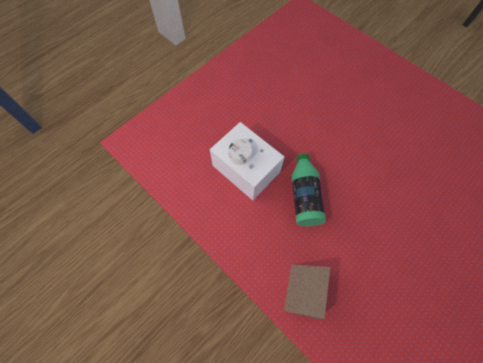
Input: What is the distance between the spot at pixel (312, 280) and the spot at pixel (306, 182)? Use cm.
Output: 19.6
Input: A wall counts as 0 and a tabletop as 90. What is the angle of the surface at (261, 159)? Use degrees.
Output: 90
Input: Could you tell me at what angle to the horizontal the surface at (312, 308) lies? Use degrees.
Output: 46
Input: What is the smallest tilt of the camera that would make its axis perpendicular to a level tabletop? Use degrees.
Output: 24
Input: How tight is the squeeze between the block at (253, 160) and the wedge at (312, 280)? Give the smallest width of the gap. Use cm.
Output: 16.1
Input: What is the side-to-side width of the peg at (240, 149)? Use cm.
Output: 4.7
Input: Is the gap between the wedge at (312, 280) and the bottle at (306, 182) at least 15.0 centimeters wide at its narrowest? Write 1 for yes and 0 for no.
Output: 0
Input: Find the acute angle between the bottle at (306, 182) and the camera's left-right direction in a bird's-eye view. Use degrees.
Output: 88
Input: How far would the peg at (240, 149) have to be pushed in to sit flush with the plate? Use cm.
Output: 2.5
